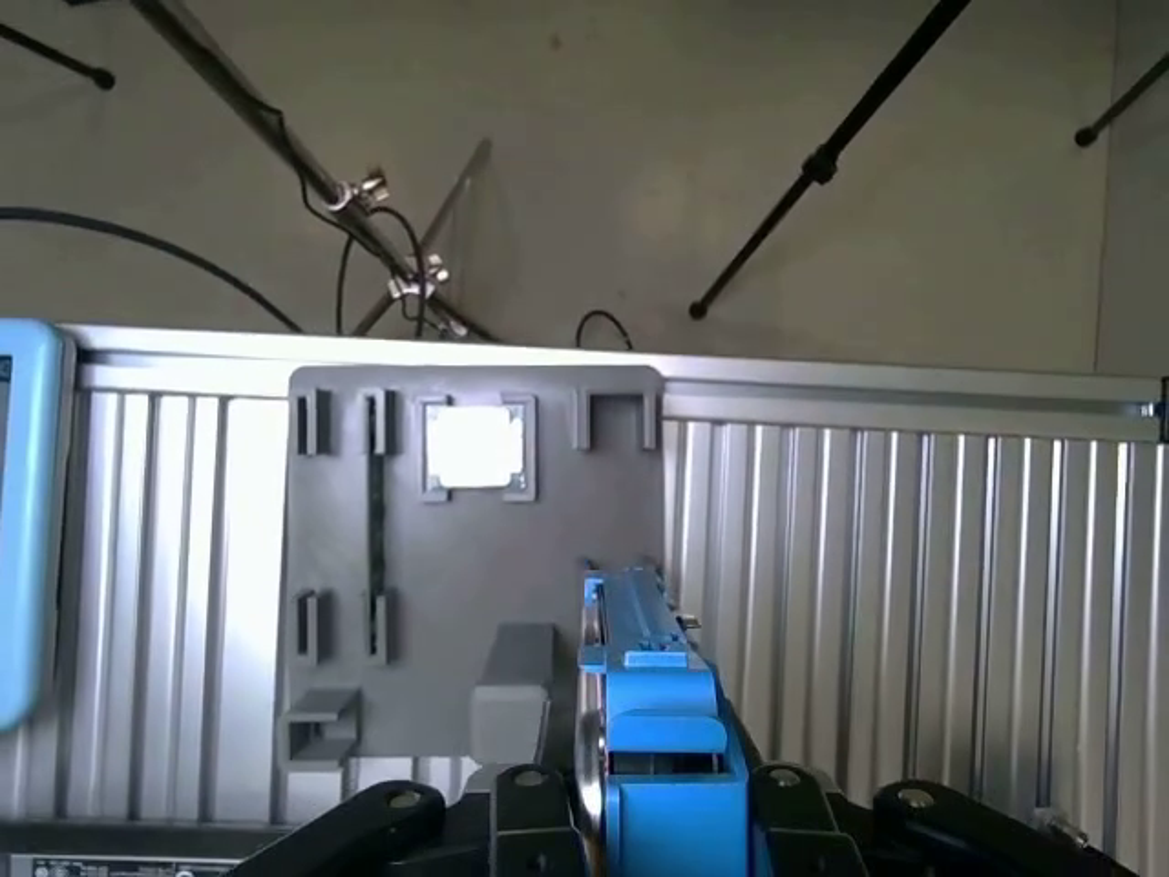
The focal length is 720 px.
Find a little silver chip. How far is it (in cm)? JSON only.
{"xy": [475, 446], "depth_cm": 38.7}
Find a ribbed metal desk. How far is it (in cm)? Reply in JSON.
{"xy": [916, 603], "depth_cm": 41.3}
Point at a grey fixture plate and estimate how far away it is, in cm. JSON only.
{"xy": [548, 569], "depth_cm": 40.0}
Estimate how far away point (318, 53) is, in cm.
124.5
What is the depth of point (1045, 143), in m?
1.288
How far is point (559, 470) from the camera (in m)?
0.401
